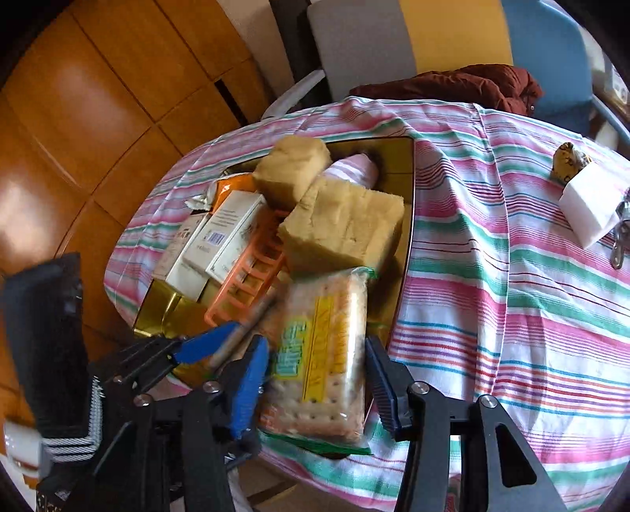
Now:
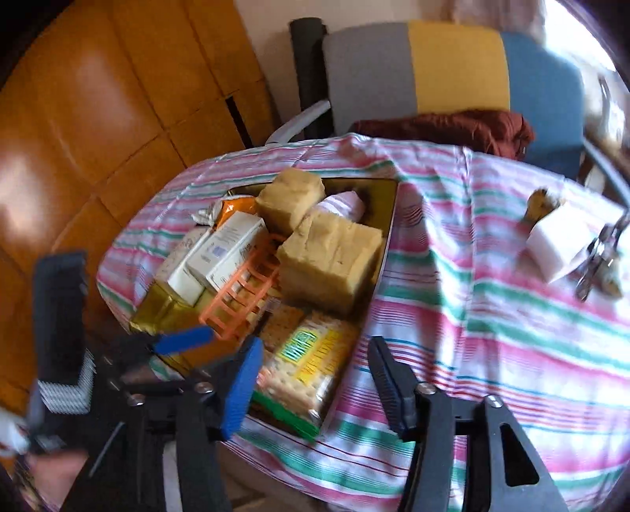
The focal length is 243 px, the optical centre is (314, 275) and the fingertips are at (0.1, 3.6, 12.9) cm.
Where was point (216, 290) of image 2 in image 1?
[219, 282]
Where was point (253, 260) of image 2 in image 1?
[256, 243]
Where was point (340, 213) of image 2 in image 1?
[351, 179]
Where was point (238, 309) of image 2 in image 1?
[245, 300]
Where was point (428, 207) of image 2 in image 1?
[449, 165]
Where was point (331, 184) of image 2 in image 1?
[336, 148]
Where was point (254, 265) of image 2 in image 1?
[259, 248]
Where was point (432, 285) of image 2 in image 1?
[466, 255]
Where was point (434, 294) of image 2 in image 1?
[471, 265]
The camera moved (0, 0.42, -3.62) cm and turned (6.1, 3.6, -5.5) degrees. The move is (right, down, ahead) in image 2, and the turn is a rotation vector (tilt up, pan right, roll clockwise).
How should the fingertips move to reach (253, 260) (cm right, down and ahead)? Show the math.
Match in image 1: (256, 243)
Lens distortion: too large to triangulate
Depth: about 28.5 cm
Right of the camera: about -7.3 cm
Down from the camera: about -1.8 cm
Offset = (right, down, depth) - fingertips = (-7.3, -1.8, 28.5) - (0.1, 3.6, 12.9) = (-7.4, -5.4, 15.6) cm
Between the fingers? no
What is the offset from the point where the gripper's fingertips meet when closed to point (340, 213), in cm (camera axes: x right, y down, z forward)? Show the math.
Match in image 1: (351, 179)
Lens distortion: small
Corrected for the turn = (351, 179) rotated by (-6.1, -3.6, 5.5) degrees = (342, 211)
Shift in x = 342 - 340 = 2 px, too small to triangulate
Depth: about 26.8 cm
Right of the camera: about 3.0 cm
Down from the camera: about -7.1 cm
Offset = (right, down, depth) - fingertips = (3.0, -7.1, 26.8) - (0.1, 3.6, 12.9) = (2.9, -10.7, 13.9) cm
Between the fingers? no
